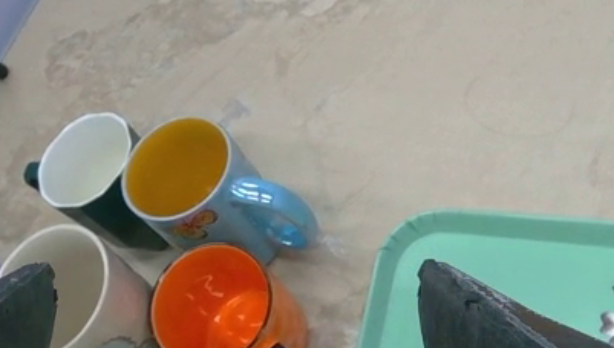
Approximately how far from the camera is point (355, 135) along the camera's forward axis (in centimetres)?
56.0

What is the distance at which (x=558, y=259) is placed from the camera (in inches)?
17.99

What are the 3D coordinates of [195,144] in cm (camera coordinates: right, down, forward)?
(-8.1, -2.1, 47.3)

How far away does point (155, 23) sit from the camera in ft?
2.354

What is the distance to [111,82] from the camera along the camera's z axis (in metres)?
0.692

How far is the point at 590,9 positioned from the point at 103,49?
0.481 metres

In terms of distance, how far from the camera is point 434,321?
141 millimetres

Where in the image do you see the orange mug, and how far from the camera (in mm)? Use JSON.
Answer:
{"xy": [227, 302], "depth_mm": 496}

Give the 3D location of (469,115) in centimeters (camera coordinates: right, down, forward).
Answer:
(12.4, -4.5, 53.6)

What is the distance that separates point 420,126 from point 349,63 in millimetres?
97

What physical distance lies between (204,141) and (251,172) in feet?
0.135

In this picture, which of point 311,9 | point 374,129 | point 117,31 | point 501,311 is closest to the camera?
point 501,311

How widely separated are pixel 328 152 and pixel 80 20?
1.264 feet

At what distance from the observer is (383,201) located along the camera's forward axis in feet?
1.708

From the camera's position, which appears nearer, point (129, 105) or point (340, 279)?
point (340, 279)

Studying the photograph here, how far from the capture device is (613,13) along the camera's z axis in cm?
54.3

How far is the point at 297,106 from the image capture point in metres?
0.595

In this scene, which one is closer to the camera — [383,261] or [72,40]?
[383,261]
